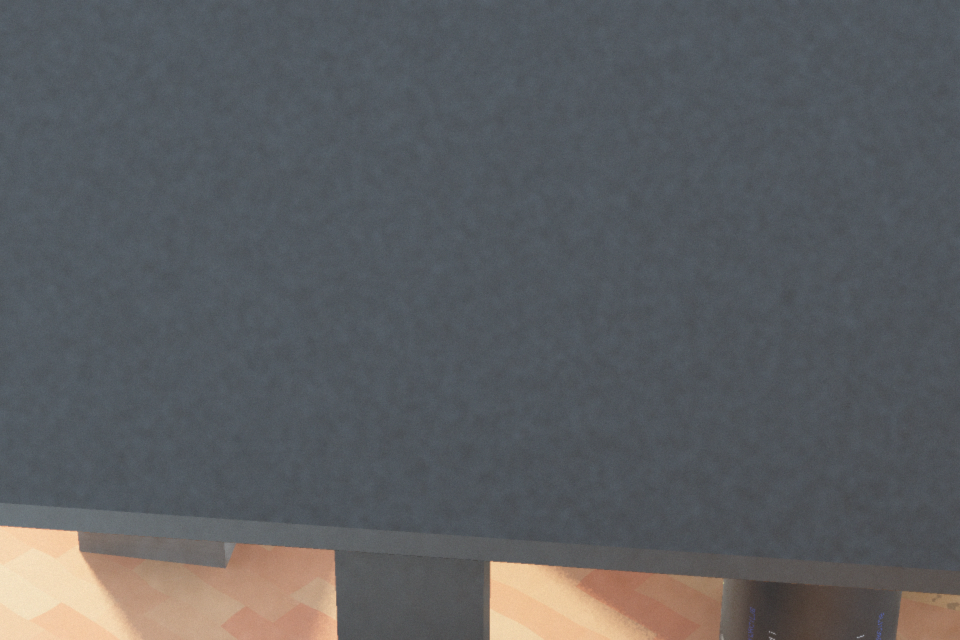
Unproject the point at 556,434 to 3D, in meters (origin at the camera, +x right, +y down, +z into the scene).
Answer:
(0.026, 0.040, 0.861)

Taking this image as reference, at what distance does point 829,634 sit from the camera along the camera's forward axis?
100.5 centimetres

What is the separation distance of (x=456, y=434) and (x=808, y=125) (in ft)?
0.560

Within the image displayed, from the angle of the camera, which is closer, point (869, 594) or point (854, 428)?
point (854, 428)

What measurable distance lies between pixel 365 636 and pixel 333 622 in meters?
0.148

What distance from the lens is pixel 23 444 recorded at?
88.8cm

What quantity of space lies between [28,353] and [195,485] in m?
0.077

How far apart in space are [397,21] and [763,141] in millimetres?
122

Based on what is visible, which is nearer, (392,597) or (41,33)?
(41,33)

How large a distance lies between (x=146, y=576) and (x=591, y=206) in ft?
1.243

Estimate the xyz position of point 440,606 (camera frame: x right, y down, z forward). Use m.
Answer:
(-0.015, 0.106, 0.922)

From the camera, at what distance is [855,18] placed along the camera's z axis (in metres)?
0.763

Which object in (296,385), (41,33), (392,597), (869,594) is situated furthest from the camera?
(869,594)

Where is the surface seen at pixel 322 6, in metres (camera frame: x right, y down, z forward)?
(-0.049, -0.098, 0.780)

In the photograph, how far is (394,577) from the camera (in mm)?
917

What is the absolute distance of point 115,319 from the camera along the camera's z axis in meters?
0.854

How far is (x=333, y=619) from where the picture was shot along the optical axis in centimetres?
108.1

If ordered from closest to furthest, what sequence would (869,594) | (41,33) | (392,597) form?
(41,33)
(392,597)
(869,594)

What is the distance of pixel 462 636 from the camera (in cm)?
92.9

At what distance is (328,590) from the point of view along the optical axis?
1.097 meters

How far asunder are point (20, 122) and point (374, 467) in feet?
0.570

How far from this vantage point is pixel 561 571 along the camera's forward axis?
1109 mm

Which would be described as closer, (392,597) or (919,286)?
(919,286)
